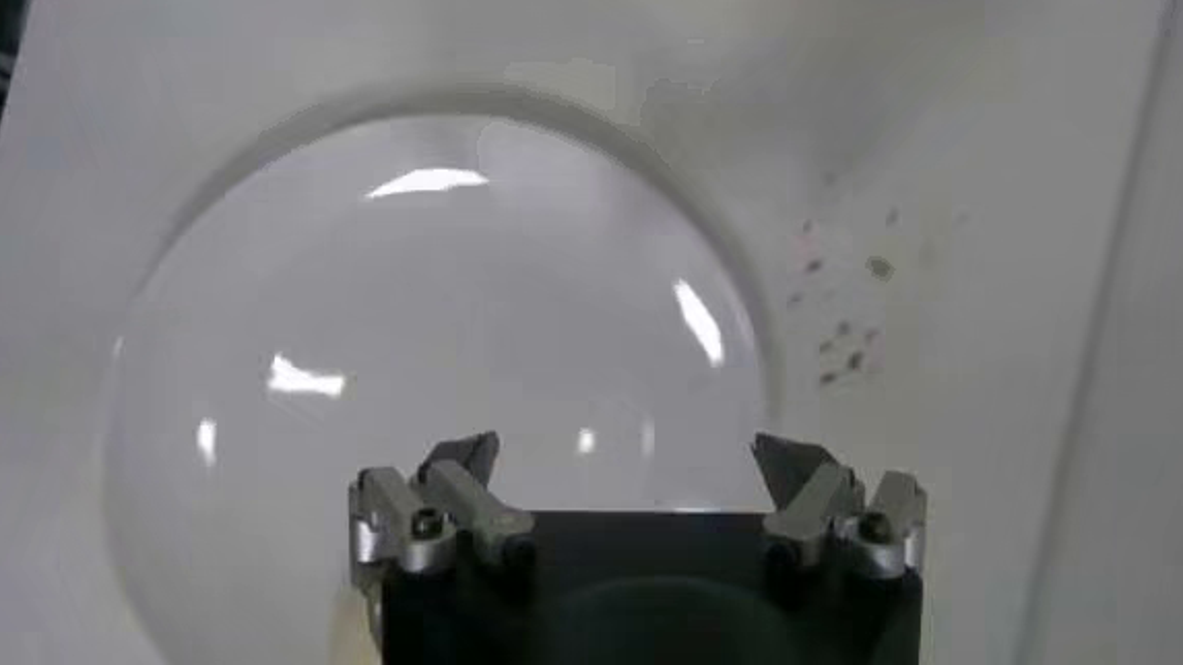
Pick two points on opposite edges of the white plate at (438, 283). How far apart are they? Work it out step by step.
Actual size ≈ 31.5 cm
Opposite edges: (107, 475), (721, 260)
Apparent size = √((721 − 107)² + (475 − 260)²) = 651 px
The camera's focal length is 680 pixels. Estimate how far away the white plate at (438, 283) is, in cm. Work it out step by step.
Distance = focal length × actual size / apparent size = 680 × 31.5 / 651 = 32.9 cm
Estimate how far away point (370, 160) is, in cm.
32.0
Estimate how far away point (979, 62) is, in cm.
38.4
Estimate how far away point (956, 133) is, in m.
0.383
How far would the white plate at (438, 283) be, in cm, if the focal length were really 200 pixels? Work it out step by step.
Distance = focal length × actual size / apparent size = 200 × 31.5 / 651 = 9.7 cm
